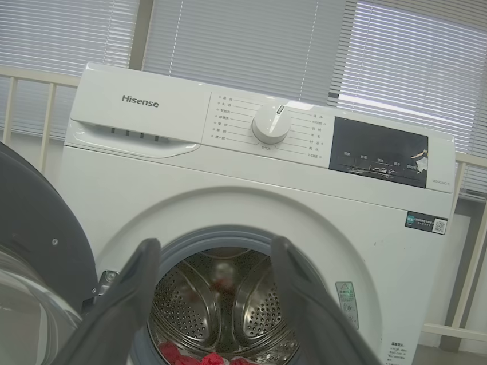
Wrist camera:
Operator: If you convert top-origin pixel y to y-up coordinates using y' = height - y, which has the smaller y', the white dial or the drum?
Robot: the drum
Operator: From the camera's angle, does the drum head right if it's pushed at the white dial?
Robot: yes
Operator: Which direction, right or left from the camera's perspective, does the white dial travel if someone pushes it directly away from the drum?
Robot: right
